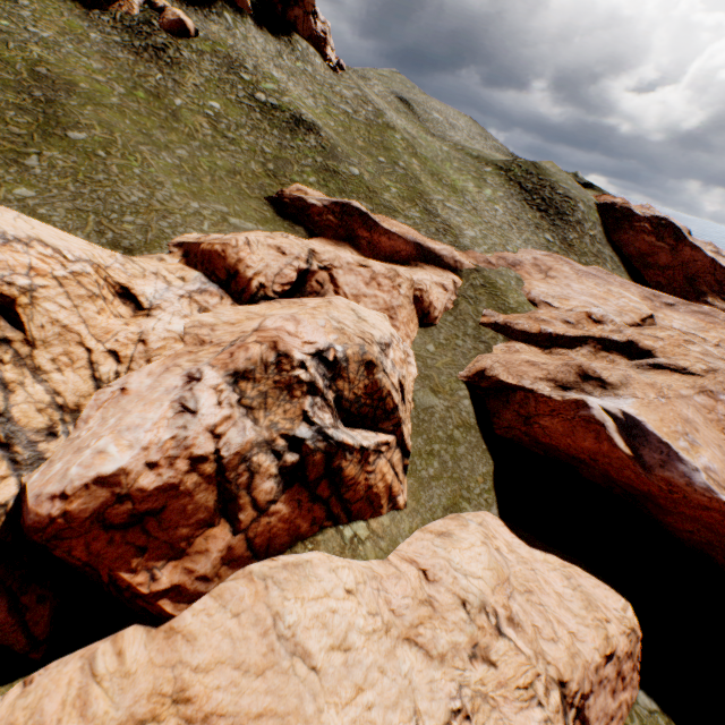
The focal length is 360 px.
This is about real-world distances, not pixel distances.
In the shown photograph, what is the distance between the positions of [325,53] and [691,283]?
62116 mm

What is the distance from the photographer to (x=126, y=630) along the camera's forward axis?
1141 cm

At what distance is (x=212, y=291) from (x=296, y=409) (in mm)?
10630

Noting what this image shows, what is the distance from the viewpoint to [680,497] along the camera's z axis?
1911 cm

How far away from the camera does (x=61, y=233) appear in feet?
54.0

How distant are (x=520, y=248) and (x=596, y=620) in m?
37.6

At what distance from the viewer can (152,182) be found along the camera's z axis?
25.4m

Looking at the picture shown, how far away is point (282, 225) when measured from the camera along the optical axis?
98.0ft

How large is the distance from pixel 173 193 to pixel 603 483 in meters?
35.1

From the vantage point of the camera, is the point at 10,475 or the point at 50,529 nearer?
the point at 50,529

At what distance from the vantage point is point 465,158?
56.6 m

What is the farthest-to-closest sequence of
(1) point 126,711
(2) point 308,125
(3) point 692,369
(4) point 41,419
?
(2) point 308,125 > (3) point 692,369 > (4) point 41,419 > (1) point 126,711

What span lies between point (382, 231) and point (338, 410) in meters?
19.4

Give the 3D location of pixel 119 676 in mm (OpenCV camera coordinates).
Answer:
(-7049, 9119, 10516)

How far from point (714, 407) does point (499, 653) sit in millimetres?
22641

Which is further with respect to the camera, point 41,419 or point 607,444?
point 607,444

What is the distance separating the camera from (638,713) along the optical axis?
634 inches

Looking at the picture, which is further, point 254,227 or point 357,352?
point 254,227

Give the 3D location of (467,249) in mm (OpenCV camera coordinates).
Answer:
(10524, -11320, 36406)

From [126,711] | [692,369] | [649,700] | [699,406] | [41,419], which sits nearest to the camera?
[126,711]

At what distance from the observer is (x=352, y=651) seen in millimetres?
12195

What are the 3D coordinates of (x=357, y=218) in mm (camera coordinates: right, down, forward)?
(-426, -12071, 30297)

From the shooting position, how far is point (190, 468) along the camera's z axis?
12508 millimetres
